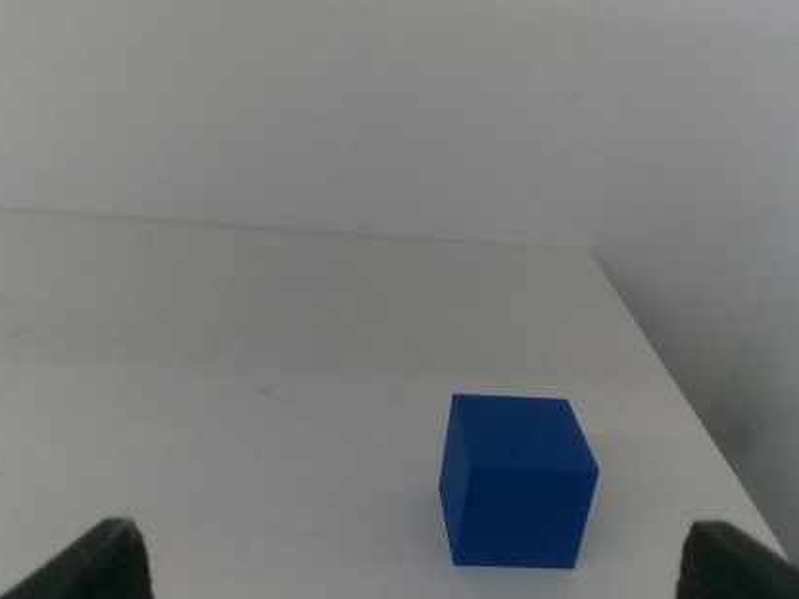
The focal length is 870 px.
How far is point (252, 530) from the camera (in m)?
0.352
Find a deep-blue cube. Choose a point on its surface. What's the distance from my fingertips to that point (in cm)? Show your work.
Where the fingertips would meet: pixel (413, 584), depth ≈ 11.9 cm
Deep-blue cube: pixel (519, 471), depth ≈ 32.1 cm
Forward = object depth - fingertip depth = 32.1 - 11.9 = 20.2 cm
Right of the fingertips ≈ 5.2 cm
Down from the fingertips ≈ 1.3 cm
Total distance = √(forward² + right² + down²) = √(20.2² + 5.2² + 1.3²) = 20.9 cm
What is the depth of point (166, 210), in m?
0.627
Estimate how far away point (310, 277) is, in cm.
57.4
